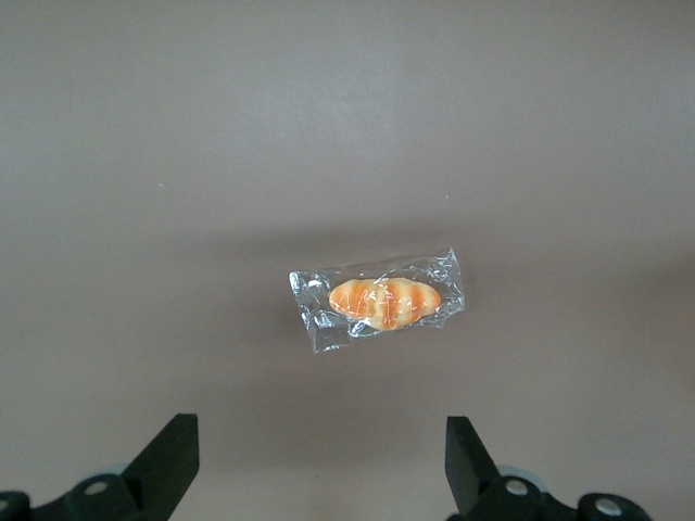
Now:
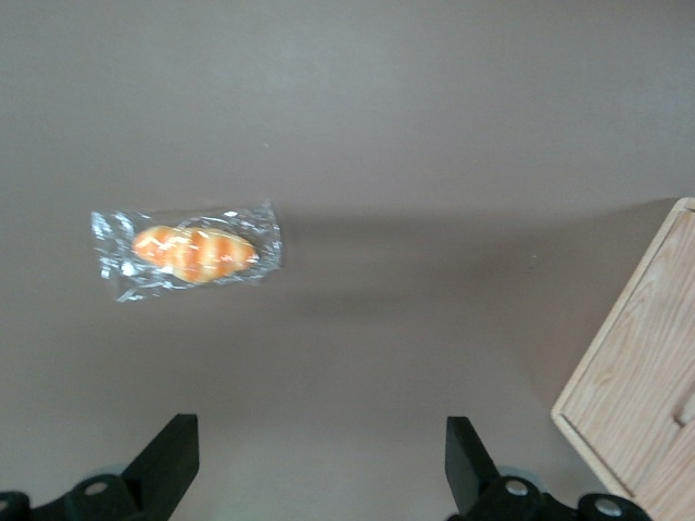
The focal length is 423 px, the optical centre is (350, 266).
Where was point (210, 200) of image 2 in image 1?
[394, 252]
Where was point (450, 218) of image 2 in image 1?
[620, 248]
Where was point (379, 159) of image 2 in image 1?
[552, 199]
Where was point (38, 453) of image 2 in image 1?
[235, 498]
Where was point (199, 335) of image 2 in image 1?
[383, 379]
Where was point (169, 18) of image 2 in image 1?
[362, 94]
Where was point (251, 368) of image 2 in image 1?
[431, 406]
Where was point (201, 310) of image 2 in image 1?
[386, 355]
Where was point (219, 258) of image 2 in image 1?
[414, 306]
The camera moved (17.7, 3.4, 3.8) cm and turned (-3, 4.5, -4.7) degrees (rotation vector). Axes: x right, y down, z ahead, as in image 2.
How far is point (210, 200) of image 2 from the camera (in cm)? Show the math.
Match in image 1: (394, 252)
Lens distortion: small
With the camera's turn undone = (394, 252) rotated by (3, -4.5, 4.7) degrees = (363, 232)
Shift in x = 363 - 210 = 153 px
Pixels from centre = 363 - 350 = 13 px
Depth = (focal length * move right - pixels from centre * move ahead) / shift = (423 * 17.7 - 13 * 3.8) / 153 = (7487.1 - 49.4) / 153 = 7437.7 / 153 = 48.6 cm
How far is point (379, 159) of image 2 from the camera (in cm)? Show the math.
Match in image 1: (552, 199)
Lens distortion: small
With the camera's turn undone = (552, 199) rotated by (3, -4.5, 4.7) degrees = (520, 194)
Shift in x = 520 - 379 = 141 px
Pixels from centre = 520 - 350 = 170 px
Depth = (focal length * move right - pixels from centre * move ahead) / shift = (423 * 17.7 - 170 * 3.8) / 141 = (7487.1 - 646) / 141 = 6841.1 / 141 = 48.5 cm
